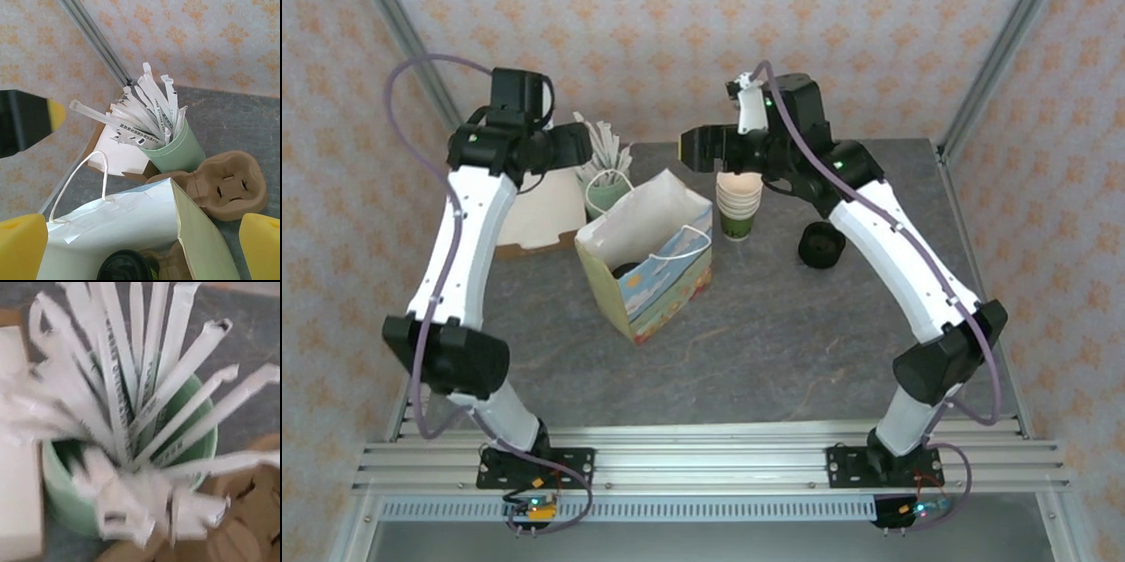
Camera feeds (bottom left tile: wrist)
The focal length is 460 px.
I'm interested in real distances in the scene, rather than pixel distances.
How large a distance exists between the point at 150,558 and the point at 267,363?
0.260 m

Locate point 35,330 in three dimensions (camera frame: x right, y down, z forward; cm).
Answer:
(-5.2, -4.6, 22.9)

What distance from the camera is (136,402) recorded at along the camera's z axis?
314 mm

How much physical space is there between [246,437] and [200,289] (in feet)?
0.562

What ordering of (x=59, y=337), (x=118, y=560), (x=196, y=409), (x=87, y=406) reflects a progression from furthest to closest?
(x=118, y=560)
(x=196, y=409)
(x=87, y=406)
(x=59, y=337)

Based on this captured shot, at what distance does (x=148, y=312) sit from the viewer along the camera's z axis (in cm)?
27.9

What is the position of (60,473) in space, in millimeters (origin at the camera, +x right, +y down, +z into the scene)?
(-47, 30, 271)

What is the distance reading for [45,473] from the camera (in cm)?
33.9

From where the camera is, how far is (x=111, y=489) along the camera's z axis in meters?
0.200

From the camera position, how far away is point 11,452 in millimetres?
365

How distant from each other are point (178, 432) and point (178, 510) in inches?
4.34

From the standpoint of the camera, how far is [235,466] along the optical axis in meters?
0.248

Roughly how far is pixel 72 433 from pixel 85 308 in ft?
0.236

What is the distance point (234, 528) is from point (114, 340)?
0.167 metres

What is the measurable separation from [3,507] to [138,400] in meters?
0.136

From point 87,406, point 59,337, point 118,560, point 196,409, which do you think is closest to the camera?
point 59,337

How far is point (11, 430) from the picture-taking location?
20.8 cm

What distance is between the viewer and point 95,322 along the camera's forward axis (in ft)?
0.848

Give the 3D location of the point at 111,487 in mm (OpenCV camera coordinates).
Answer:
(-13, 28, 201)

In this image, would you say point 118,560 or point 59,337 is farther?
point 118,560

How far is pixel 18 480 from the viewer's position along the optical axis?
356 millimetres

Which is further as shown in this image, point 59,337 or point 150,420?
point 150,420
